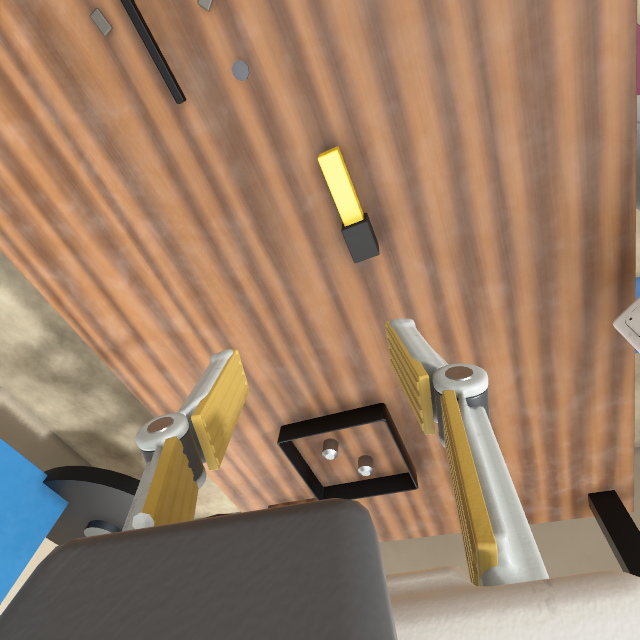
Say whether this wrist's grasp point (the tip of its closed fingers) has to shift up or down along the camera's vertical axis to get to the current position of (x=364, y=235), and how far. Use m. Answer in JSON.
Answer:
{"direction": "up", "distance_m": 0.133}

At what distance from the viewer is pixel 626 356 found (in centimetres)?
59.3

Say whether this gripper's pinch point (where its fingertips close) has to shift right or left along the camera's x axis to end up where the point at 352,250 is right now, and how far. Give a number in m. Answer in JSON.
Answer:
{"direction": "right", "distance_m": 0.045}

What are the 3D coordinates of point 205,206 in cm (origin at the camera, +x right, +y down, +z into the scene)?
(-15.8, -15.6, 51.9)

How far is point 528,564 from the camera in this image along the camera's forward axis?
0.069 metres

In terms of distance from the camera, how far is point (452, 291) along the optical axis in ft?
1.829

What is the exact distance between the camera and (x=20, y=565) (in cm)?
127.1

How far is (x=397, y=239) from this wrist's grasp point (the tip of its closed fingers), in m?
0.391

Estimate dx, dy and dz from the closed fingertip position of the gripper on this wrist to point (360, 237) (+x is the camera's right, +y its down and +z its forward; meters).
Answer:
(0.054, -0.130, 0.315)

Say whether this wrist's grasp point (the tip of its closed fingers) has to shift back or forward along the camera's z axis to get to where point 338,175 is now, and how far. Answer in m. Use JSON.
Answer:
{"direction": "forward", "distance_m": 0.285}

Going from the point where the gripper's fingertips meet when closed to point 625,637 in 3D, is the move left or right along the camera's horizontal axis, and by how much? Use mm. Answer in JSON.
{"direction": "right", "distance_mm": 33}

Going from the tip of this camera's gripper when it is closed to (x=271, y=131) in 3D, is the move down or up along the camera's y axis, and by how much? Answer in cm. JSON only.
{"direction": "up", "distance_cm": 25.4}

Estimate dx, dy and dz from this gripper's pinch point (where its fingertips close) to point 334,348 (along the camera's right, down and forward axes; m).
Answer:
(0.027, 0.024, 0.465)

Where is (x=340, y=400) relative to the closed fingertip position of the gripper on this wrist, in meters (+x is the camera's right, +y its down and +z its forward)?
(0.040, 0.126, 0.532)

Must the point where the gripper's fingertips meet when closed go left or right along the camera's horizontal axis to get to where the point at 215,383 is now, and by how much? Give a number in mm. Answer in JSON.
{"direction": "left", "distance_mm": 40}

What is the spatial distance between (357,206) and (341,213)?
0.022 metres

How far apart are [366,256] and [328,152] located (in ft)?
0.447

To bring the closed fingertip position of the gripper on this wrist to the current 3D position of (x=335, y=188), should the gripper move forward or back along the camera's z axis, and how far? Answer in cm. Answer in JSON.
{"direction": "forward", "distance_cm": 29.4}

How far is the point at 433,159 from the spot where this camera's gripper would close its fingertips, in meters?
0.390

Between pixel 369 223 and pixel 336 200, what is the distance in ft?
0.172
